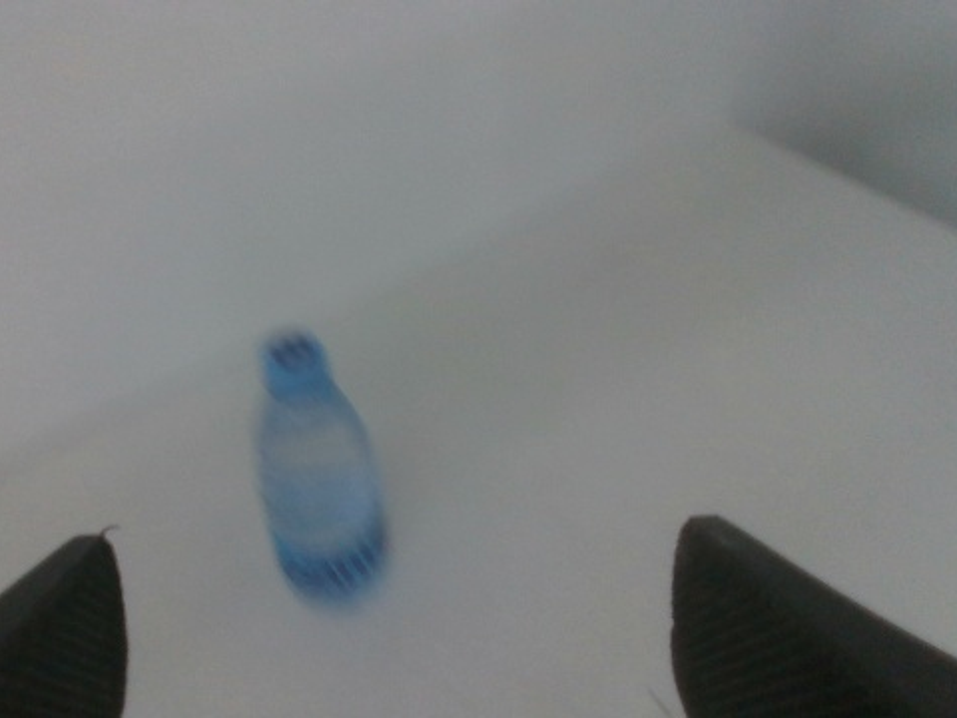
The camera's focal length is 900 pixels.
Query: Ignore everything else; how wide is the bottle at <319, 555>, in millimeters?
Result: approx. 58 millimeters
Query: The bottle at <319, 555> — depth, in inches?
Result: approx. 18.0 inches
